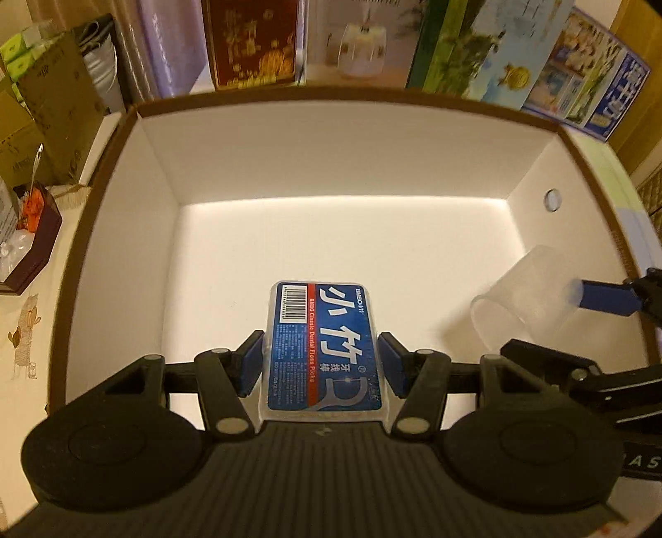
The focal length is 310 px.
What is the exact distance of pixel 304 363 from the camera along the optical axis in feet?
0.384

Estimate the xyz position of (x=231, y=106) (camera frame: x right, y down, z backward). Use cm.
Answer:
(-6.0, -10.1, -17.6)

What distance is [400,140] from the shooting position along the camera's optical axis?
0.215 metres

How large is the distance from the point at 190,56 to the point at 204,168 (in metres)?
1.246

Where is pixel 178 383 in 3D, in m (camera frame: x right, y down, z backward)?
(-0.046, 0.039, -0.085)

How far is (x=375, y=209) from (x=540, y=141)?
0.171 metres

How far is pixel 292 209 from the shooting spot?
10.53 inches

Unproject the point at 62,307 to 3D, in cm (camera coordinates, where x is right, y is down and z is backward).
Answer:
(-11.9, 2.1, -10.2)

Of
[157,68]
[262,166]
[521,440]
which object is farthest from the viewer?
[157,68]

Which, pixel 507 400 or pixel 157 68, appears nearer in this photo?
pixel 507 400

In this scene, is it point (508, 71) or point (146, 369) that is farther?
point (508, 71)

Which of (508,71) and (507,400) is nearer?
(507,400)

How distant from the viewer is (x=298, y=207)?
0.269 metres

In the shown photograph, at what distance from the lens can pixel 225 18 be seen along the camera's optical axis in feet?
0.819

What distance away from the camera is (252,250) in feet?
0.815

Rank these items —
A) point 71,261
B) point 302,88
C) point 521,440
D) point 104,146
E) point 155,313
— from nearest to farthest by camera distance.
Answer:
point 521,440
point 71,261
point 302,88
point 155,313
point 104,146

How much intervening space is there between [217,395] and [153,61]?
1471 mm

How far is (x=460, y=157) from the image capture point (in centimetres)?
23.3

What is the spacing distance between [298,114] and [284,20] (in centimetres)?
20.3

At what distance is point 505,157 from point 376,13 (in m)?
0.213

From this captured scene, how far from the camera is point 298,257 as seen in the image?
0.248 m

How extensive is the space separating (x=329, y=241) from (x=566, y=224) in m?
0.212

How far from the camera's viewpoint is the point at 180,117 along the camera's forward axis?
0.577 feet
